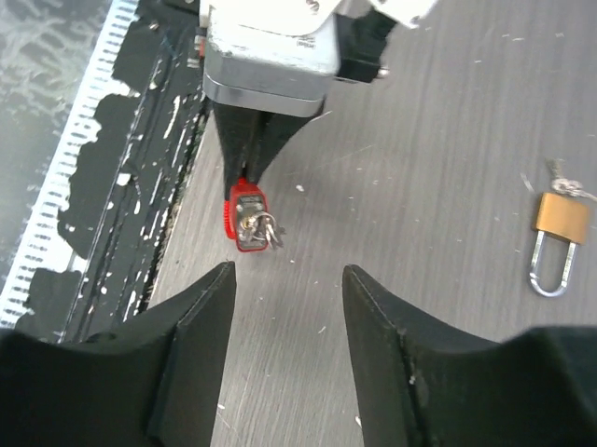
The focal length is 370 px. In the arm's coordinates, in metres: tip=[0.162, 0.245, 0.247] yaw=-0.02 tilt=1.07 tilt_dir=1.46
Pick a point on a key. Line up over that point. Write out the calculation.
Key: pixel (270, 228)
Spot straight below the gripper: (255, 286)
Gap right in the picture ≈ -0.003 m
Gap up in the picture ≈ 0.027 m
Picture right, in the arm's axes = (cos(yaw), sin(yaw)) = (cos(-0.02), sin(-0.02)) = (1.000, -0.020)
Picture up, in the arm's axes = (-sin(yaw), cos(yaw)) = (0.020, 1.000)
Move = gap right * picture right + gap up * picture up = -0.003 * (1.000, -0.020) + 0.027 * (0.020, 1.000) = (-0.002, 0.027) m
Target = tip + move = (0.162, 0.245) + (-0.002, 0.027) = (0.160, 0.272) m
Distance to move = sqrt((-0.002)^2 + 0.027^2) = 0.027 m
Lined up before moving (within 0.02 m)? 0.027 >= 0.02, so no
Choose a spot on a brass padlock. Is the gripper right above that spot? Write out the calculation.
Brass padlock: pixel (560, 219)
Spot straight below the gripper: (255, 286)
Gap right in the picture ≈ 0.340 m
Gap up in the picture ≈ 0.074 m
Picture right, in the arm's axes = (cos(yaw), sin(yaw)) = (cos(-0.02), sin(-0.02)) = (1.000, -0.020)
Picture up, in the arm's axes = (-sin(yaw), cos(yaw)) = (0.020, 1.000)
Move = gap right * picture right + gap up * picture up = 0.340 * (1.000, -0.020) + 0.074 * (0.020, 1.000) = (0.341, 0.067) m
Target = tip + move = (0.162, 0.245) + (0.341, 0.067) = (0.503, 0.312) m
Distance to move = sqrt(0.341^2 + 0.067^2) = 0.348 m
Lined up (within 0.02 m)? 0.348 >= 0.02, so no
